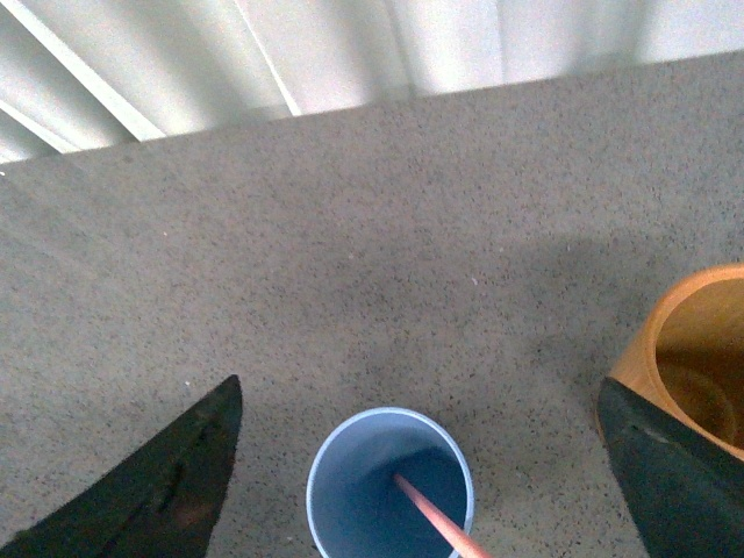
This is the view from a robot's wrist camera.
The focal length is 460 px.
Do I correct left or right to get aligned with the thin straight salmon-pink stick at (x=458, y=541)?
Right
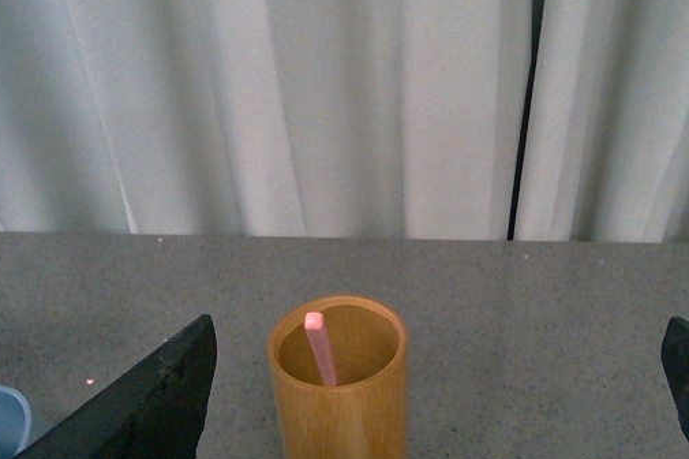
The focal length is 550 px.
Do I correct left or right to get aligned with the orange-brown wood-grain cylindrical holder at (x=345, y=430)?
Left
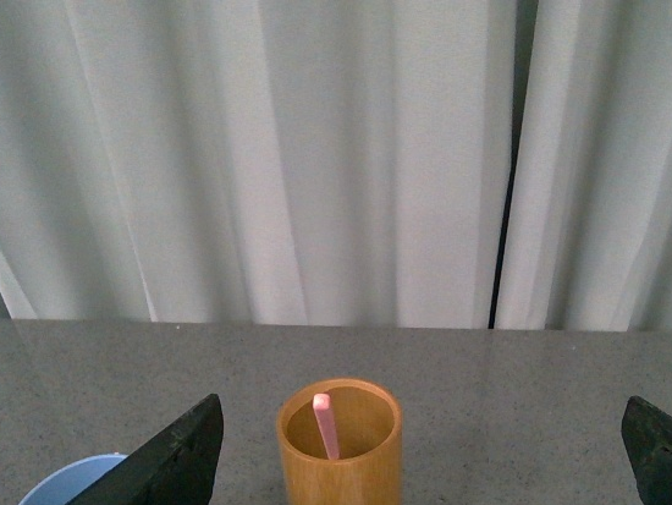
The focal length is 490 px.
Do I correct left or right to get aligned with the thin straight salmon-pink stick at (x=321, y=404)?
Left
